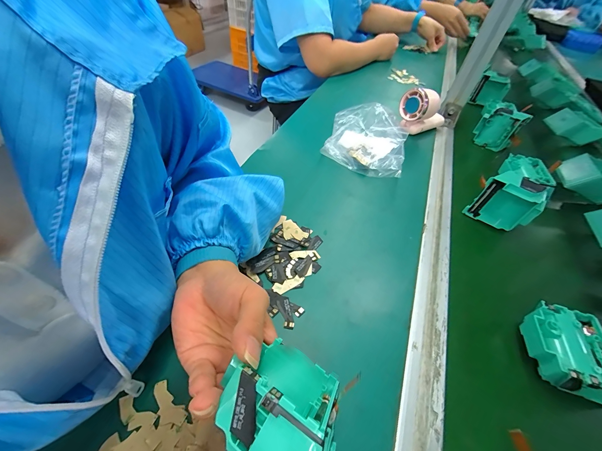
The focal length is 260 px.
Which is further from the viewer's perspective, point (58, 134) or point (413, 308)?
point (413, 308)

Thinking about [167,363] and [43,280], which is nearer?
[43,280]

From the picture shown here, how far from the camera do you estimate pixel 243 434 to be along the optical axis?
13.0cm

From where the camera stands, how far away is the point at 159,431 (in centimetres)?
20.7

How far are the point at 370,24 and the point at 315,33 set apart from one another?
0.57 meters

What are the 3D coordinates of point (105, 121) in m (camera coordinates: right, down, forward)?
(-0.105, -0.056, 0.141)

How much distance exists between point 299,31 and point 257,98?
1316 millimetres

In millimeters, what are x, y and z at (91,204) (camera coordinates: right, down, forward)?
(-111, -11, 139)

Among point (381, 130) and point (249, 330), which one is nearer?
point (249, 330)

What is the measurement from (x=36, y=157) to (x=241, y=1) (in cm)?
235.1

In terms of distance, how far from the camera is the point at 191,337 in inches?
7.56

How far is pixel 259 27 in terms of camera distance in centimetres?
83.7

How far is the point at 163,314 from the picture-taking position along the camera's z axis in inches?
8.18

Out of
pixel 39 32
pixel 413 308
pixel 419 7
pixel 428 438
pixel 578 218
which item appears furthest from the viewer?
pixel 419 7

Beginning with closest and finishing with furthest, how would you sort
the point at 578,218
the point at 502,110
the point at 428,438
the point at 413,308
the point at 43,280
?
the point at 43,280
the point at 428,438
the point at 413,308
the point at 578,218
the point at 502,110

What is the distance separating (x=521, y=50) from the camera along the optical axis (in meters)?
1.19

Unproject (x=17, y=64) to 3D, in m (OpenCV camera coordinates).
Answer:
(-0.125, -0.071, 0.117)

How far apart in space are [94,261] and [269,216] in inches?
7.29

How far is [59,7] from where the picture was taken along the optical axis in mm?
132

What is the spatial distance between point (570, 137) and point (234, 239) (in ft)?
2.64

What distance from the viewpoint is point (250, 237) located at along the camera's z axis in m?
0.27

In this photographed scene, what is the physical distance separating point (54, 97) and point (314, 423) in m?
0.20

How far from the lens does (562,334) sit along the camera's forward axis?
26.2 centimetres
